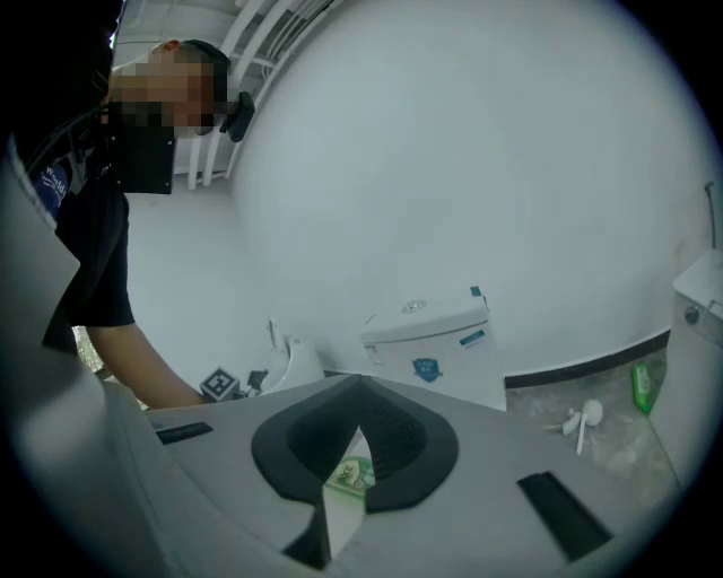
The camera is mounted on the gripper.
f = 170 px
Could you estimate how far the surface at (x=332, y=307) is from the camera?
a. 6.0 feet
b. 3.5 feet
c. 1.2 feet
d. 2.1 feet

a

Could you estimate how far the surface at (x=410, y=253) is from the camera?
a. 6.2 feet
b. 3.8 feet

b

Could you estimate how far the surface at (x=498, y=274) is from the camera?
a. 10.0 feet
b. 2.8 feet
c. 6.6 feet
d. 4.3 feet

b

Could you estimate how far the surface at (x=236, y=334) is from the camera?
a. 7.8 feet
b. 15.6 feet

a

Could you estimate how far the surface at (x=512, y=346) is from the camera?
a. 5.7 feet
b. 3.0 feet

b

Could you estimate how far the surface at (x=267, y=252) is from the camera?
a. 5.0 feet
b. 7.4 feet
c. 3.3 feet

b

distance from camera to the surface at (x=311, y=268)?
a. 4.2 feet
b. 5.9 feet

b

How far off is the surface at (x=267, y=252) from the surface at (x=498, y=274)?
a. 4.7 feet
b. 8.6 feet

b

